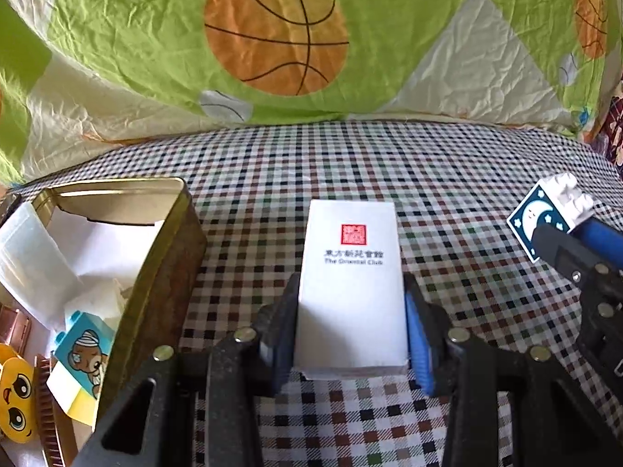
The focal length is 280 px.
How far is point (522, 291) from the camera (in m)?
0.171
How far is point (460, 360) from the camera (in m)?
0.067
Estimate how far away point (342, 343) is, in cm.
9.0
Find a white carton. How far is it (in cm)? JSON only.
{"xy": [350, 322], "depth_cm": 9.5}
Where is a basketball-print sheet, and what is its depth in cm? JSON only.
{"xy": [154, 16], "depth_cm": 18.0}
